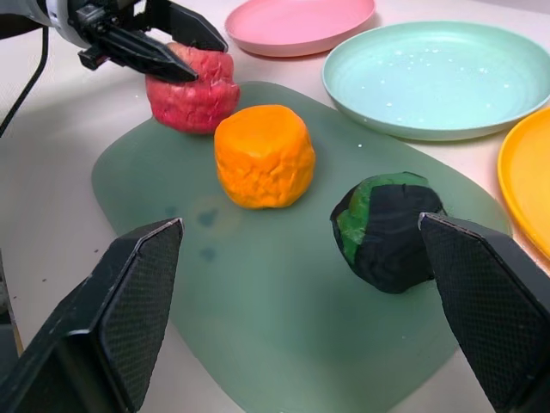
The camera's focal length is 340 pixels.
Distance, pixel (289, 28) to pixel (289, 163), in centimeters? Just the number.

32.1

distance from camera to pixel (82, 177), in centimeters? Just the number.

29.7

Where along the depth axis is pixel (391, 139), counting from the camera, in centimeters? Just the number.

27.3

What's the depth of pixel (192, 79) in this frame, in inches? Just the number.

10.2

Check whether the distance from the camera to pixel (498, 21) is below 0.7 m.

yes

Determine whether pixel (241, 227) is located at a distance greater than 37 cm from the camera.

no

